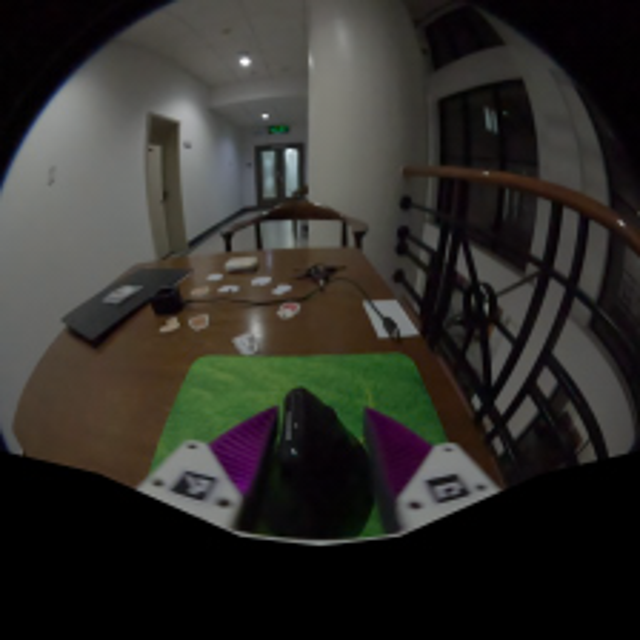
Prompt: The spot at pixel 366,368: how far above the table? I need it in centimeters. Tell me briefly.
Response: Its height is 0.0 cm.

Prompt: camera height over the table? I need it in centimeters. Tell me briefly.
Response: It's 18.8 cm up.

